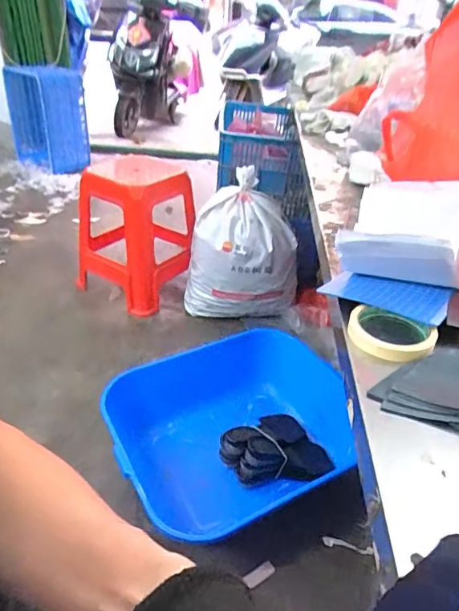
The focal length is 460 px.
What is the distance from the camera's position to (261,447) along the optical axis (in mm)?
1127

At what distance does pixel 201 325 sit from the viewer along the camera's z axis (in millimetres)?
1755

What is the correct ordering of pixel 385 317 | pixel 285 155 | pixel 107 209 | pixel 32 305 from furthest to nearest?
pixel 107 209 → pixel 32 305 → pixel 285 155 → pixel 385 317

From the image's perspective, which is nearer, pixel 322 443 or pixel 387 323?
pixel 387 323

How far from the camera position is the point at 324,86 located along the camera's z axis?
158.9cm

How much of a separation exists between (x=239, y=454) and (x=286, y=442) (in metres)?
0.156

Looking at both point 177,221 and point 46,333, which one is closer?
point 46,333

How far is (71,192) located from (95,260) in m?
1.078

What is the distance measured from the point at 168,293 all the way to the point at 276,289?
0.607m

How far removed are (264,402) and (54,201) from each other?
196.9 cm

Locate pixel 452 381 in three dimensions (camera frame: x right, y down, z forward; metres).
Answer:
(0.212, 0.072, 0.433)

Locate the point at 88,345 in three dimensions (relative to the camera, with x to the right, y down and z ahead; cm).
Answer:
(-51.8, 14.6, 167.9)

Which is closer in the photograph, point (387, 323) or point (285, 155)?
point (387, 323)

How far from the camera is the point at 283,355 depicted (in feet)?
4.440

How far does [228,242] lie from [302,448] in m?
0.689

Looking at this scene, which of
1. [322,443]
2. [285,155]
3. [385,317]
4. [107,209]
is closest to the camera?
[385,317]

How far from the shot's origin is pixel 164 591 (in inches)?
8.80

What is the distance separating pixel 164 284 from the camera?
2.016m

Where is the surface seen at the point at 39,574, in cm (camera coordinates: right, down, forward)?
(-10.4, 14.8, 25.1)

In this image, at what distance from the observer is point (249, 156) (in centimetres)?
172.8

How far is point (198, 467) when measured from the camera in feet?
4.141

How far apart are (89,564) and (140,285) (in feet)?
4.779

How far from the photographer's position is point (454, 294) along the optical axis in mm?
563
